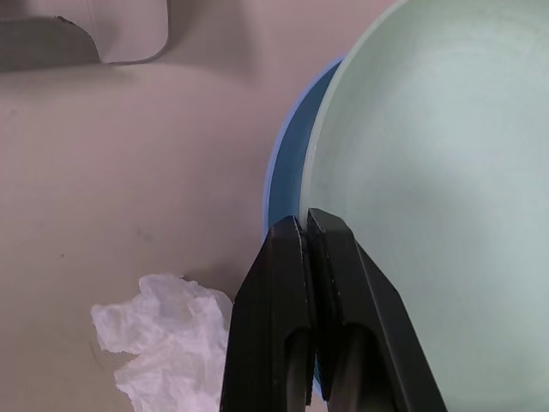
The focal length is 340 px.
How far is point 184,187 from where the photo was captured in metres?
0.163

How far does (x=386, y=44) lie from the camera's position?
11.2cm

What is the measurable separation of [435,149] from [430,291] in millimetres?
52

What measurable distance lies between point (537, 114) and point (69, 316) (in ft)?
0.691

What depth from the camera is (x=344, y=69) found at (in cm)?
10.3

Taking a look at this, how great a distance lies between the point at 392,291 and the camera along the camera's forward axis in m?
0.067

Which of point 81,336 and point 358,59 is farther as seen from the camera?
point 81,336

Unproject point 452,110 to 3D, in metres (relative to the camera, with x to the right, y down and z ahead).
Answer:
(0.071, -0.037, 0.130)

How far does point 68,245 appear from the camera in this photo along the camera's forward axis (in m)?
0.146

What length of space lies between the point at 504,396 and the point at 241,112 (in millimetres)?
166

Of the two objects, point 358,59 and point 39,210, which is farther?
point 39,210

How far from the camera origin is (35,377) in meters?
0.133

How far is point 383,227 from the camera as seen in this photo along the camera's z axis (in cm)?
11.8

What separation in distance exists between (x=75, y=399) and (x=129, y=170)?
0.098m

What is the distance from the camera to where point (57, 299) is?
0.140 m

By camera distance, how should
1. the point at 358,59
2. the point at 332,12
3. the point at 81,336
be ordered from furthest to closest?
the point at 332,12
the point at 81,336
the point at 358,59

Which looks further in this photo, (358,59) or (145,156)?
(145,156)

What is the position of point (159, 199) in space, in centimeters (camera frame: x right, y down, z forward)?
(-5.2, -0.3, 16.0)

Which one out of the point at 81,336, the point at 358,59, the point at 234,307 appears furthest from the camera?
the point at 81,336

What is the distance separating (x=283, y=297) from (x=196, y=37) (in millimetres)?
162

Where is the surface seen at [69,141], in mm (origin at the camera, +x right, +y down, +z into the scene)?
(-91, -29, 154)

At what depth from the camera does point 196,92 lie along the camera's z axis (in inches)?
6.80
